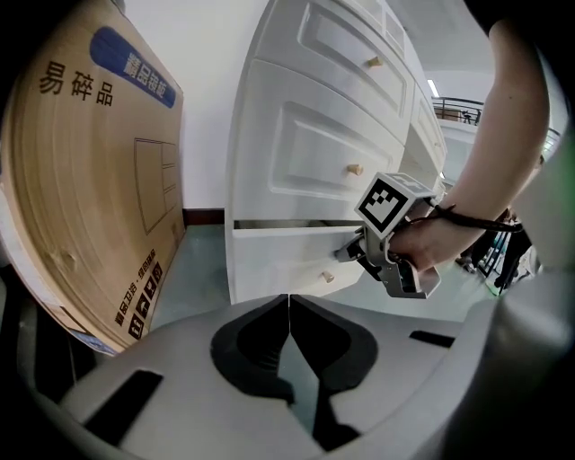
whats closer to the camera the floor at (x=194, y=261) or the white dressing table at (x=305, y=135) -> the white dressing table
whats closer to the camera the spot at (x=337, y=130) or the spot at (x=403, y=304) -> the spot at (x=337, y=130)
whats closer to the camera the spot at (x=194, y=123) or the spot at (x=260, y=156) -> the spot at (x=260, y=156)
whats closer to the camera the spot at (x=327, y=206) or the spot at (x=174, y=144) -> the spot at (x=327, y=206)
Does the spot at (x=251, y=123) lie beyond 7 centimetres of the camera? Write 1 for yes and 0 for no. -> 1
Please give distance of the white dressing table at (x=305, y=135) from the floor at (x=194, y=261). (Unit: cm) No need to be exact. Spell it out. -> fifty-five centimetres
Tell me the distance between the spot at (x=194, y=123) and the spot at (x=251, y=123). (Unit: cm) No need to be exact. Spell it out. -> fifty-eight centimetres
